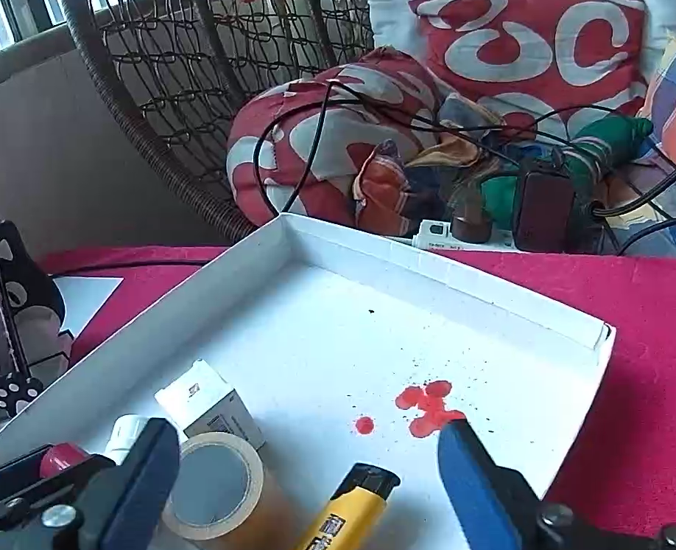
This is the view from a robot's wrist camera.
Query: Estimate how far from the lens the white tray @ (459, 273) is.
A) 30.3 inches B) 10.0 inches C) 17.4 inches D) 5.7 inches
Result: B
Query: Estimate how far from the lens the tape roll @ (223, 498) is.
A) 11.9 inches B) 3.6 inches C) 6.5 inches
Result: C
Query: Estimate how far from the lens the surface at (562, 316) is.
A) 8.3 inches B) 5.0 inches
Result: A
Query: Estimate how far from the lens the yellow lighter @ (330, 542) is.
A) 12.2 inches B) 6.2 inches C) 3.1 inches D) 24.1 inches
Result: B
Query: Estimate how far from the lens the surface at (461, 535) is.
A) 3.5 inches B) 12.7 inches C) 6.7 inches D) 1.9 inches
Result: C
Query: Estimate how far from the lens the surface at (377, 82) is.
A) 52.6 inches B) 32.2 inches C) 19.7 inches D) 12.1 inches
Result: C
